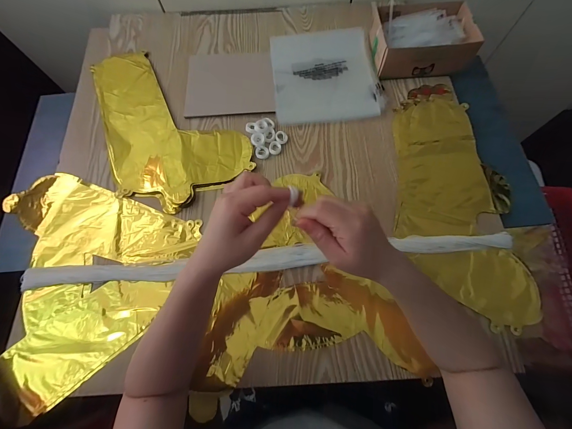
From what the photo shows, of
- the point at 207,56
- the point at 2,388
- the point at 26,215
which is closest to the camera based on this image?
the point at 2,388

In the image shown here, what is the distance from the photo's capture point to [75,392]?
384 millimetres

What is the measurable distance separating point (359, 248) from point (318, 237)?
3.8 centimetres

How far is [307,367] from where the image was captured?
0.386m

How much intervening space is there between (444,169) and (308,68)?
0.342m

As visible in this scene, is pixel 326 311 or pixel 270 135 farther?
pixel 270 135

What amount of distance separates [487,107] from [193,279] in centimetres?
64.3

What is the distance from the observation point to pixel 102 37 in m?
0.628

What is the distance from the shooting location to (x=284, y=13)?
2.120ft

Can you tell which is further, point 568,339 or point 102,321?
point 568,339

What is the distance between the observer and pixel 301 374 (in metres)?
0.383

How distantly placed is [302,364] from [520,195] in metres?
0.495

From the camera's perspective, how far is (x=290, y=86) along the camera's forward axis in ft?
1.813

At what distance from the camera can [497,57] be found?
1.124m

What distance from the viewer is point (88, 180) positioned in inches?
19.67

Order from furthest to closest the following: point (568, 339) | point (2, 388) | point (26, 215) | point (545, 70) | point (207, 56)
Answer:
point (545, 70) > point (568, 339) > point (207, 56) > point (26, 215) > point (2, 388)

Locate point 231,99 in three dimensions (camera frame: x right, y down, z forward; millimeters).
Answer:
(-117, -245, 563)

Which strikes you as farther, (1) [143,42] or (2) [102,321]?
(1) [143,42]

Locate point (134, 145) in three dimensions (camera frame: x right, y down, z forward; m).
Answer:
(-0.298, -0.135, 0.520)

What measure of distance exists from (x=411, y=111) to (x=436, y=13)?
0.209 m

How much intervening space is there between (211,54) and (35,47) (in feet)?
1.904

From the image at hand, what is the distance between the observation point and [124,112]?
0.542 meters

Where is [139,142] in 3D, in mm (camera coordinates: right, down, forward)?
(-287, -141, 521)
